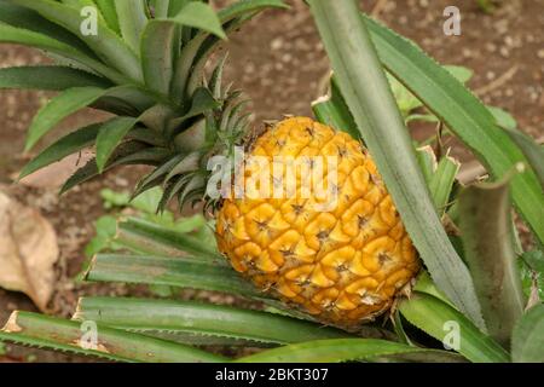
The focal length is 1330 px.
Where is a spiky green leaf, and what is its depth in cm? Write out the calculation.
Location: (61, 110)
Edges: (25, 144), (98, 87)
Apparent size = √((98 − 25)² + (144 − 87)²) = 93 px
Physical size ≈ 5.7 cm
Depth = focal length × physical size ÷ apparent size = 1330 × 5.7 ÷ 93 = 81.5 cm
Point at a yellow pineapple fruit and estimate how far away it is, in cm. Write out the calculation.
Location: (320, 241)
Edges: (253, 144), (383, 311)
Apparent size = √((383 − 253)² + (311 − 144)²) = 212 px
Physical size ≈ 14.4 cm
Depth = focal length × physical size ÷ apparent size = 1330 × 14.4 ÷ 212 = 90.3 cm
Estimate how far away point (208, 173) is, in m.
0.923
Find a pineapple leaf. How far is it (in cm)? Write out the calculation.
Location: (200, 319)
Edges: (76, 310), (347, 334)
Apparent size = √((347 − 76)² + (334 − 310)²) = 272 px
Physical size ≈ 19.6 cm
Depth = focal length × physical size ÷ apparent size = 1330 × 19.6 ÷ 272 = 95.8 cm
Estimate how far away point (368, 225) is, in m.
0.900
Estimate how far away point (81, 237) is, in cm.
138.4
